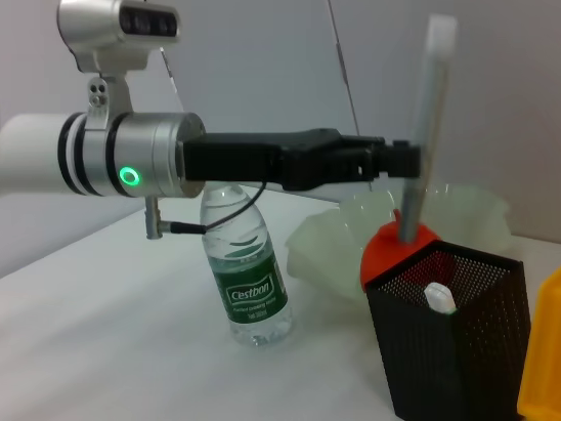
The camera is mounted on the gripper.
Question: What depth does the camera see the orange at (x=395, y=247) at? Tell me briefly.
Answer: The depth of the orange at (x=395, y=247) is 55.7cm.

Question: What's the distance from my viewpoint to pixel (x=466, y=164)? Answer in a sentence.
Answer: Seen from the camera, pixel (x=466, y=164) lies at a depth of 64.9cm.

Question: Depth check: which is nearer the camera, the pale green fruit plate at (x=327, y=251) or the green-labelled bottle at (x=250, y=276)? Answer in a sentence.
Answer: Looking at the pale green fruit plate at (x=327, y=251) and the green-labelled bottle at (x=250, y=276), the camera sits closer to the green-labelled bottle.

